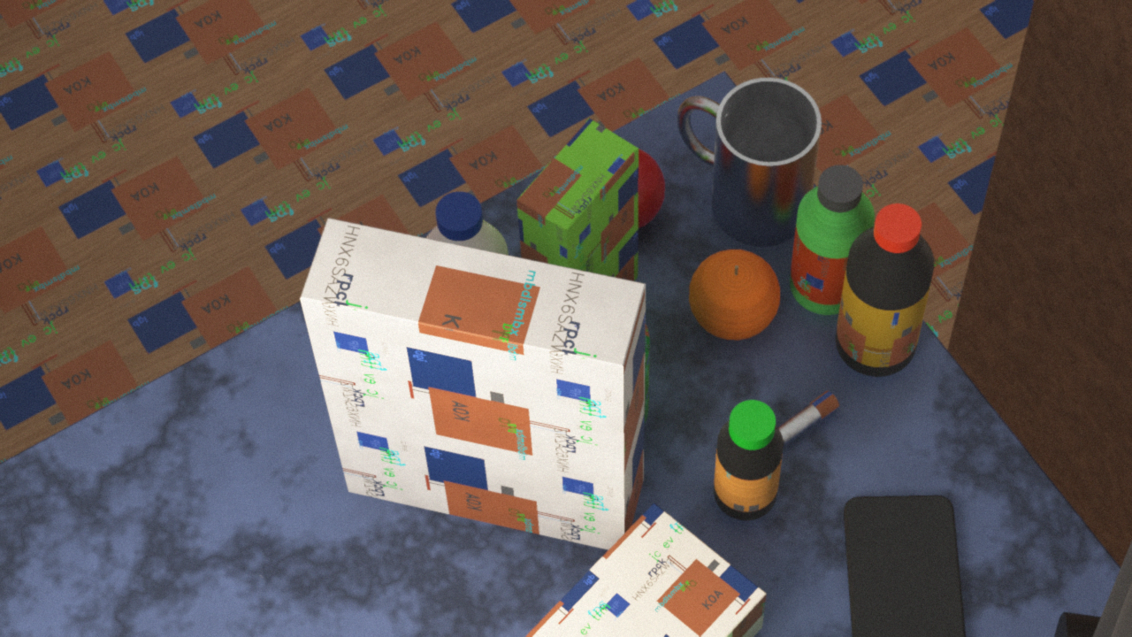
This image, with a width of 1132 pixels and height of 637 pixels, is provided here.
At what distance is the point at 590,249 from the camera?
1626 mm

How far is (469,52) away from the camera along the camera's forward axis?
296.9 cm

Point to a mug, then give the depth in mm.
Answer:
[763,135], 1756 mm

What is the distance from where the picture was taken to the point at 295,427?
66.82 inches

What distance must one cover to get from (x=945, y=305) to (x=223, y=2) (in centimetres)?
97.7

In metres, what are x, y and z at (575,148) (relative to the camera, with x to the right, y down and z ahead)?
(0.006, -0.113, 1.595)

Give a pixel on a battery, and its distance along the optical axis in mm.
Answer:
(807, 417), 1676 mm

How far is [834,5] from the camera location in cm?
299.0

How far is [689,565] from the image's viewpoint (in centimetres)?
157.3

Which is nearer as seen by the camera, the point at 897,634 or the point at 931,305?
the point at 897,634

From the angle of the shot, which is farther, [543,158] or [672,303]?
[543,158]

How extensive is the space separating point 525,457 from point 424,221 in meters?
1.332

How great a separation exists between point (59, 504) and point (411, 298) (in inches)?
15.24

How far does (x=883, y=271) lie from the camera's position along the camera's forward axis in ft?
5.228

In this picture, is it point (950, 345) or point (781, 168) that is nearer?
point (781, 168)

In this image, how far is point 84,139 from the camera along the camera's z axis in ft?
9.587

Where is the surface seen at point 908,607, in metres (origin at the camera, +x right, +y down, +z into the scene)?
(0.230, 0.194, 1.613)

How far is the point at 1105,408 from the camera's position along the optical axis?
7.711 ft

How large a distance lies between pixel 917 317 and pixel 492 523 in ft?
1.064
